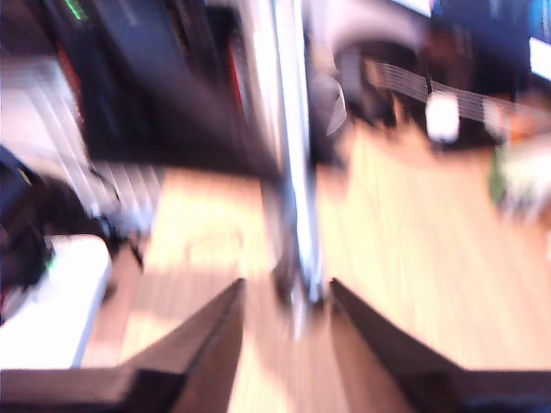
For this image, is the camera closer to pixel column 444, row 73 or not, when compared with pixel column 374, row 237? Return a boolean. -> False
How do pixel column 96, row 275 and pixel column 258, row 93 compare, which is closer to the camera? -> pixel column 258, row 93
Between pixel column 244, row 231 and pixel column 444, row 73, what's the distance, in mm? Just the number. -> 498
Pixel column 244, row 231 or pixel column 294, row 64, which one's closer? -> pixel column 294, row 64
What's the depth of pixel column 362, row 381 in this frame, in mm? Just the number. -> 95
